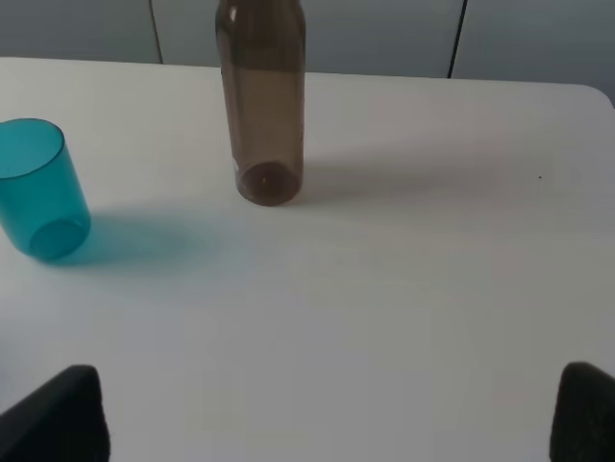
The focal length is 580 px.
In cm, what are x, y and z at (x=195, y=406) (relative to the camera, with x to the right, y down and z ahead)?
(-7.6, 11.5, 39.1)

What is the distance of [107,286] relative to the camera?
1.490 feet

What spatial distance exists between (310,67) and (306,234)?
0.365 metres

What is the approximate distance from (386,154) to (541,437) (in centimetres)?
29.2

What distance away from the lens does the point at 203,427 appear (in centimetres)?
38.1

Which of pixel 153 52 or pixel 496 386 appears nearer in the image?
pixel 496 386

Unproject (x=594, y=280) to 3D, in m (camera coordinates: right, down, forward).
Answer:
(0.228, 0.038, 0.473)

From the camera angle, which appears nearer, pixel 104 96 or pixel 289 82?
pixel 289 82

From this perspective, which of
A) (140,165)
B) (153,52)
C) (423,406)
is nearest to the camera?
(423,406)

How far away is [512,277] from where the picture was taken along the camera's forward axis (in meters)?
0.472

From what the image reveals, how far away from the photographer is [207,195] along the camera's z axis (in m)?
0.526

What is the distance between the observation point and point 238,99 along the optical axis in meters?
0.438

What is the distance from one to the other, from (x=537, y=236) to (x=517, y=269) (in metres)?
0.045

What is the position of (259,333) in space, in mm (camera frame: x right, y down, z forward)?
(-36, 74, 430)

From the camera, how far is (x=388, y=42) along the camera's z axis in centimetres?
74.9

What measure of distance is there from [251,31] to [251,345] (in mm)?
218

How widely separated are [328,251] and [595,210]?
0.809ft

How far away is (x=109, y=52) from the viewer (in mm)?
812

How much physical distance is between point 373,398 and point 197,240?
195 mm

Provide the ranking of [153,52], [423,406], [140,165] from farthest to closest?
[153,52] → [140,165] → [423,406]

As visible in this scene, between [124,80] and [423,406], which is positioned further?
[124,80]

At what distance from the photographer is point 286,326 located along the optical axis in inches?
17.10

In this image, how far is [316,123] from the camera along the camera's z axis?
0.604 meters
